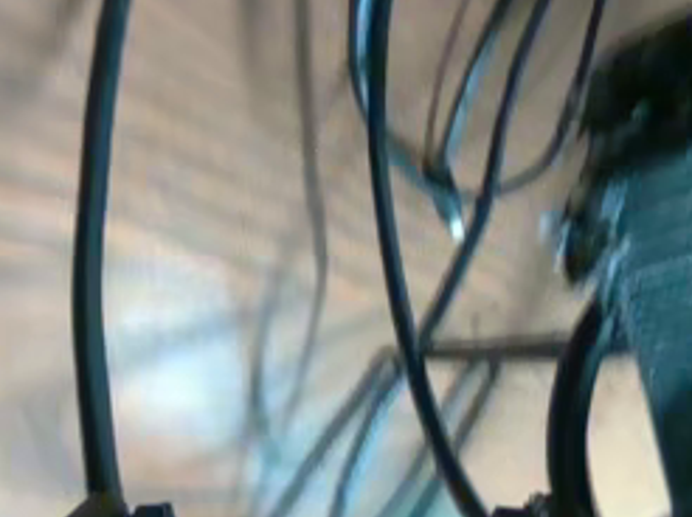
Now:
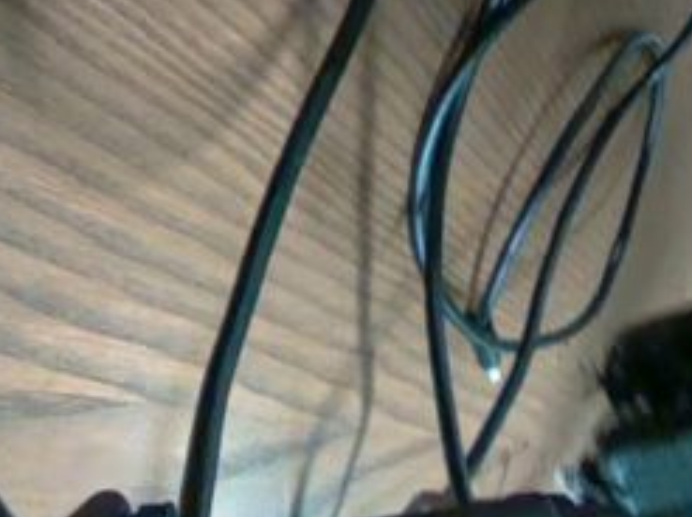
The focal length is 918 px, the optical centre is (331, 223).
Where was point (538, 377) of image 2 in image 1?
[501, 233]
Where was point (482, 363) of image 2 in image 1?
[443, 219]
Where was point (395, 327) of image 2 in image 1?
[346, 181]
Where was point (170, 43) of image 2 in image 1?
out of view
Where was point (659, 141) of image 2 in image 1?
out of view
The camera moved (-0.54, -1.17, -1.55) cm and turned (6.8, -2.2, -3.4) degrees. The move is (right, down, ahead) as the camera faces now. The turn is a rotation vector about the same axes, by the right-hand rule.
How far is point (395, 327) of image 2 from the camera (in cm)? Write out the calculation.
In image 1: (346, 181)
Lens distortion: small
With the camera's turn undone = (346, 181) rotated by (-6.8, 2.2, 3.4) degrees = (381, 292)
Disparity in y = 292 - 327 = -35 px
Pixels from centre = 292 - 223 = 69 px
Depth = (focal length * move down - pixels from centre * move ahead) / disparity = (918 * (-1.17) - 69 * (-1.55)) / (-35) = (-1074.06 - (-106.95)) / (-35) = -967.11 / (-35) = 27.6 cm
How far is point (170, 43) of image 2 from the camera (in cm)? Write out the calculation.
In image 1: out of view, so can't triangulate
Estimated depth: about 15.9 cm
